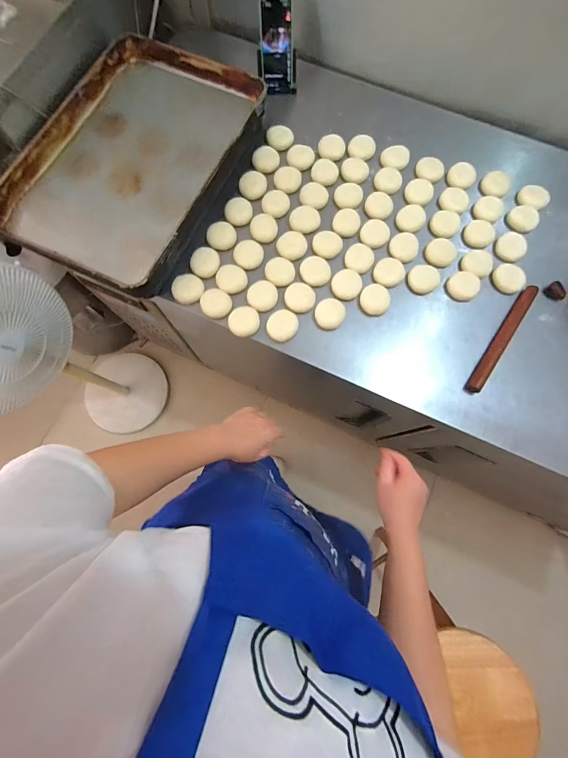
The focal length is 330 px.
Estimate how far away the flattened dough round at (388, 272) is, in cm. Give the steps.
Edges: (372, 273), (405, 273)
Actual size ≈ 7.2 cm
Size in pixels = 405 - 372 = 33 px
Distance = focal length · actual size / size in pixels = 330 · 7.2 / 33 = 72.0 cm
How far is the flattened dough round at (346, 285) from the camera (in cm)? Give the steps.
Edges: (346, 269), (346, 301)
Actual size ≈ 7.2 cm
Size in pixels = 301 - 269 = 32 px
Distance = focal length · actual size / size in pixels = 330 · 7.2 / 32 = 74.2 cm
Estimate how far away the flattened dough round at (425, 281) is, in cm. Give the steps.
Edges: (406, 279), (440, 279)
Actual size ≈ 7.4 cm
Size in pixels = 440 - 406 = 34 px
Distance = focal length · actual size / size in pixels = 330 · 7.4 / 34 = 71.8 cm
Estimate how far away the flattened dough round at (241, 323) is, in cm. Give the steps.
Edges: (227, 321), (260, 321)
Actual size ≈ 6.9 cm
Size in pixels = 260 - 227 = 33 px
Distance = focal length · actual size / size in pixels = 330 · 6.9 / 33 = 69.0 cm
